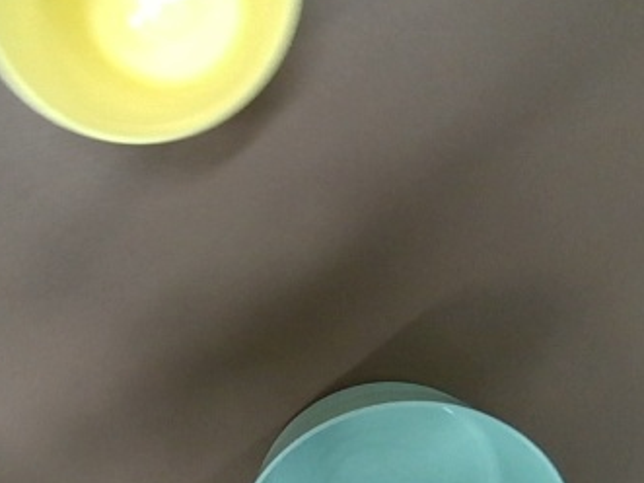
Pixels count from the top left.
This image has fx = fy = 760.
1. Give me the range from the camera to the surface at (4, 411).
Maybe 27.5cm.
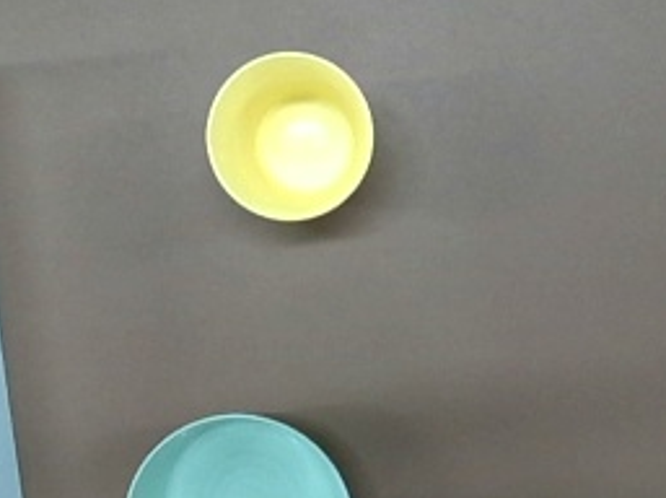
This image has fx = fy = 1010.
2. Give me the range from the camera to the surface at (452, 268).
Maybe 54.3cm.
